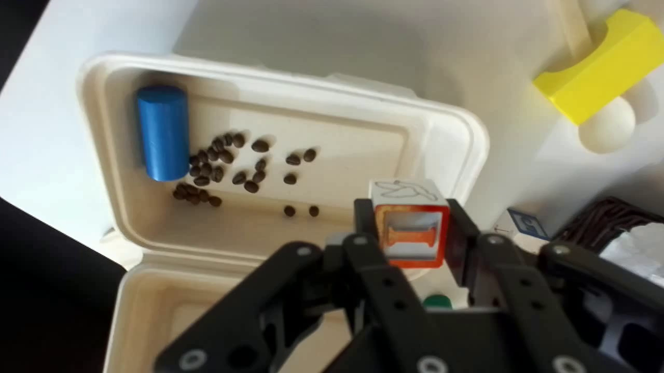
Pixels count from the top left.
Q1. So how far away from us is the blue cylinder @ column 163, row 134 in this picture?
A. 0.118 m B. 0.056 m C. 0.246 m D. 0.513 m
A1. C.

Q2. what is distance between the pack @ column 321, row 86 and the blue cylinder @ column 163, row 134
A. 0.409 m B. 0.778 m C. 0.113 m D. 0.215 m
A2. C.

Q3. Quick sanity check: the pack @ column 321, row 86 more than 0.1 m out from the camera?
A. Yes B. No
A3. A.

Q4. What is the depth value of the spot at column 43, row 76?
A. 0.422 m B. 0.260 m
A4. B.

